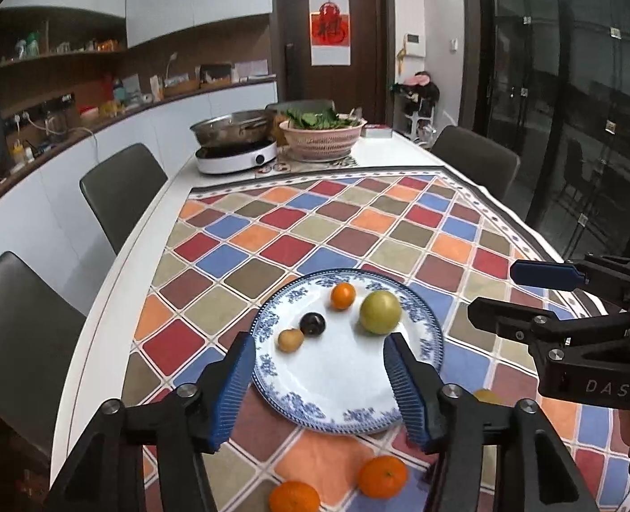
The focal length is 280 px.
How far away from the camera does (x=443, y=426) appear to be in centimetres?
6.4

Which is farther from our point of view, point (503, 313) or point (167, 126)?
point (167, 126)

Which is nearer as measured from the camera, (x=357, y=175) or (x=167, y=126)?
(x=357, y=175)

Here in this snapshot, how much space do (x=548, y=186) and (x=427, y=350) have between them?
1446 millimetres

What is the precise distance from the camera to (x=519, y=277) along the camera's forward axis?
0.16m

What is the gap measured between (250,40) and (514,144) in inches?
76.07

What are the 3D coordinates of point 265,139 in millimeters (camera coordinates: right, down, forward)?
(-141, -331, 724)

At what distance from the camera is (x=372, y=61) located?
1.90m

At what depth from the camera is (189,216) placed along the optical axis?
55.2 cm

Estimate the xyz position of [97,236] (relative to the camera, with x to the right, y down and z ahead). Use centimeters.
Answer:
(-93.4, -9.8, 91.3)

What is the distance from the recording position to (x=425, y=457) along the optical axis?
0.18m

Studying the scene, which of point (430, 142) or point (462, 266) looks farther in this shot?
point (430, 142)

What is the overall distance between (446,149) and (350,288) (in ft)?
2.45

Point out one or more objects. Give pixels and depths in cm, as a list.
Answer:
- small tan fruit [290, 339]: 28.1 cm
- steel pot [235, 141]: 67.5 cm
- large green-yellow fruit [380, 312]: 28.3 cm
- dark plum [312, 323]: 29.2 cm
- small orange [343, 296]: 32.0 cm
- checkered tablecloth [332, 228]: 48.2 cm

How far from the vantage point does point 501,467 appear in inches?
2.02

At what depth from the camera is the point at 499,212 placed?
0.53 metres

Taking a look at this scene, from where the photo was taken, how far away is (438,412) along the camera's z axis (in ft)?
0.23

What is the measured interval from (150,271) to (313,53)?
7.219ft
